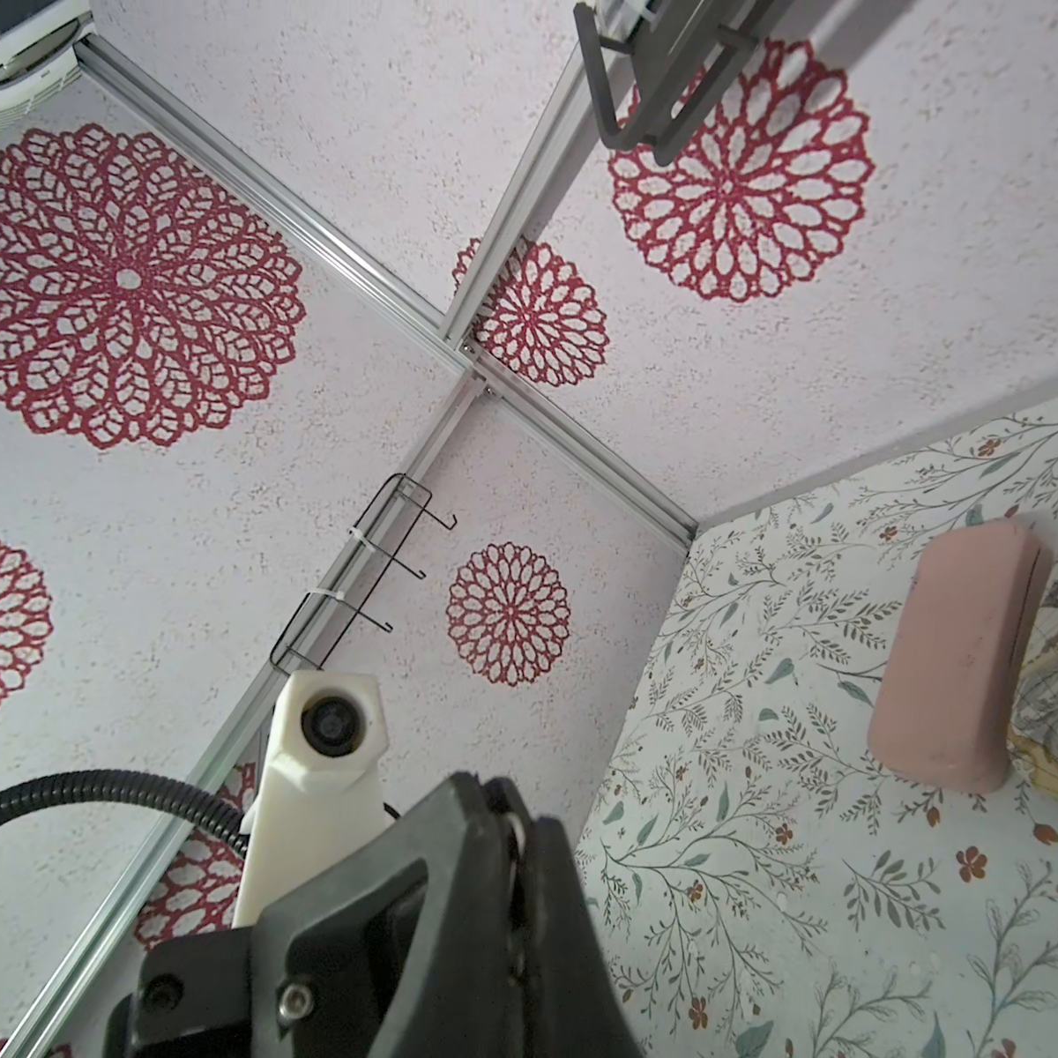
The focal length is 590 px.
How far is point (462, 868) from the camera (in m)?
0.08
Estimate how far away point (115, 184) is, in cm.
70.0
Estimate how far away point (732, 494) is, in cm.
78.5
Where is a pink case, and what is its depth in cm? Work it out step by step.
Position in the image: (949, 677)
Endpoints: (931, 784), (985, 524)
Apparent size = √((985 - 931)² + (784 - 524)²) = 266 px
True size ≈ 16.4 cm
Depth = focal length · true size / apparent size = 590 · 16.4 / 266 = 36.4 cm
